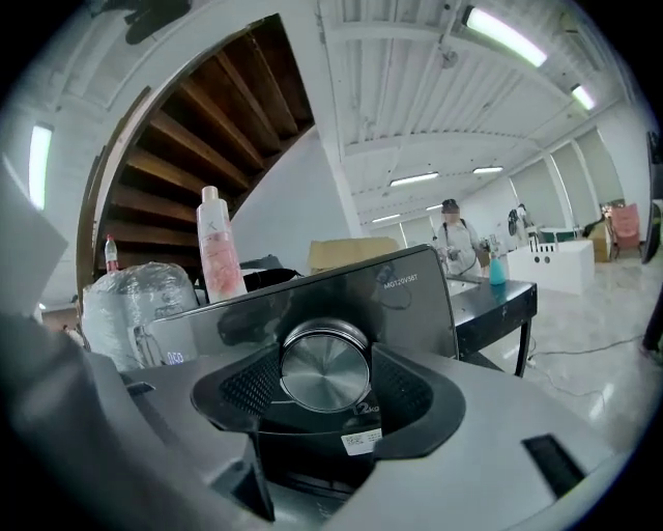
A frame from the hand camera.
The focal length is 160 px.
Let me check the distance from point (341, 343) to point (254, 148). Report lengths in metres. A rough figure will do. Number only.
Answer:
1.8
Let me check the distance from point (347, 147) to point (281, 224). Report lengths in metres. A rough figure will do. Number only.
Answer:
1.6
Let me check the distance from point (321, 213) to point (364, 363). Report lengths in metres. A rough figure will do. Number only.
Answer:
1.6
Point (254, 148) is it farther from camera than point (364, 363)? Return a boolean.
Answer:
True
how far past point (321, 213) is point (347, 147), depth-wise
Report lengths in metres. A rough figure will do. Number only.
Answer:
0.5
